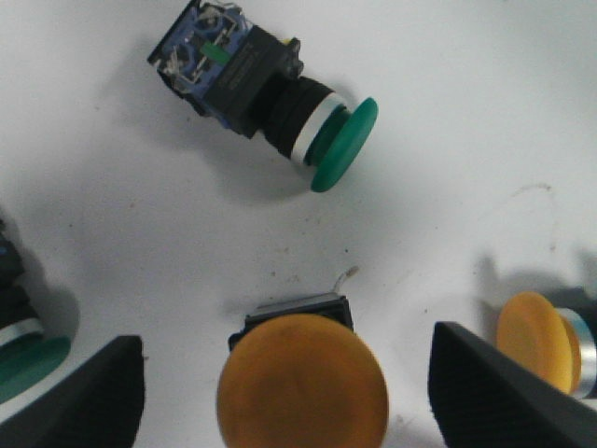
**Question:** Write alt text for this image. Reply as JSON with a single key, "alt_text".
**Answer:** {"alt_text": "Green and orange push buttons with black bodies on a pale surface, with two dark gripper fingertips at the bottom edge."}

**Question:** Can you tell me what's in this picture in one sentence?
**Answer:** Several push-button switches, some with green caps and some with orange ones, are on a whitish surface, with the dark tips of a gripper showing at the bottom.

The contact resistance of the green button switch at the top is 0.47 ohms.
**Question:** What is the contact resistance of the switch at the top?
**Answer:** The contact resistance of the switch at the top is 0.47 ohms.

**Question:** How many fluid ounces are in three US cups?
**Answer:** 24 fluid ounces

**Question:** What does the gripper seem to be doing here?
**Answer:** Picking up push-button switches

**Question:** Compute the depth of pixel (450, 219) in camera coordinates. Answer in centimeters. Just the number.
**Answer:** 18.4

**Question:** Is pixel (102, 427) more remote from the camera than the point at (300, 385)? (yes/no)
**Answer:** no

